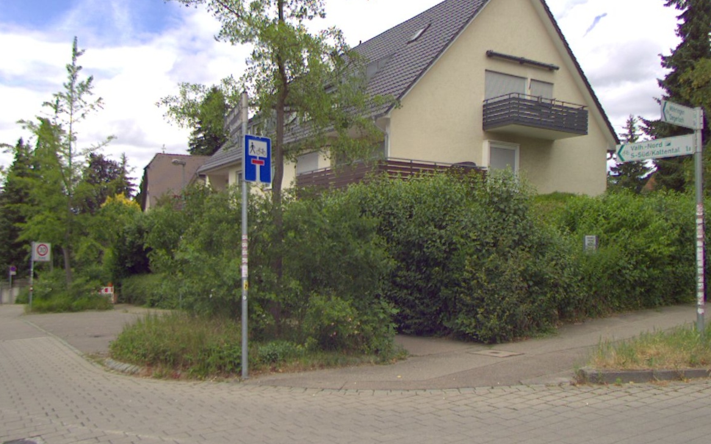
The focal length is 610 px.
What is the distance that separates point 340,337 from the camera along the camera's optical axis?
9189 mm

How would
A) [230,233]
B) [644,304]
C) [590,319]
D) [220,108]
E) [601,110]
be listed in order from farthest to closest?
[601,110] → [644,304] → [590,319] → [220,108] → [230,233]

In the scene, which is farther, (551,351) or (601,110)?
(601,110)

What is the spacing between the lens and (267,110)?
29.5 ft

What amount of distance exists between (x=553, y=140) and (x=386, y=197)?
1560 centimetres

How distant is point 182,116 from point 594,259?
27.9 ft

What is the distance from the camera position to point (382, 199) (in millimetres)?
13053

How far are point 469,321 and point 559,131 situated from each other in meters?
16.7

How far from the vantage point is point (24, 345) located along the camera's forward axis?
11.7 m

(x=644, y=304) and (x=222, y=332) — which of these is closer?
(x=222, y=332)

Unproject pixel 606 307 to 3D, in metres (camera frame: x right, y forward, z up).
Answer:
(5.08, 12.85, -1.70)

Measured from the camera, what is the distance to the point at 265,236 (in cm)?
966

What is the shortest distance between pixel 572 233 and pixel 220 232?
7354 millimetres

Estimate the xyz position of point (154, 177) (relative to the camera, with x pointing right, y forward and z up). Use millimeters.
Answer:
(-20288, 59537, 4287)

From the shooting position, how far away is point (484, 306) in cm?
1062

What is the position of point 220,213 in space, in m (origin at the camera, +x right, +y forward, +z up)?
(-2.00, 8.81, 0.12)

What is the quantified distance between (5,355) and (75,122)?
72.3 ft

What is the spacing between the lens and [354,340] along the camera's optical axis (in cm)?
927

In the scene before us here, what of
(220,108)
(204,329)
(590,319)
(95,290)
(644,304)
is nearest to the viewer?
(204,329)

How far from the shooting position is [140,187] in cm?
7154

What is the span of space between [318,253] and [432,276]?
303cm

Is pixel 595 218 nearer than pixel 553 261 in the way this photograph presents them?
No

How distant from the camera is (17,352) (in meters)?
10.6
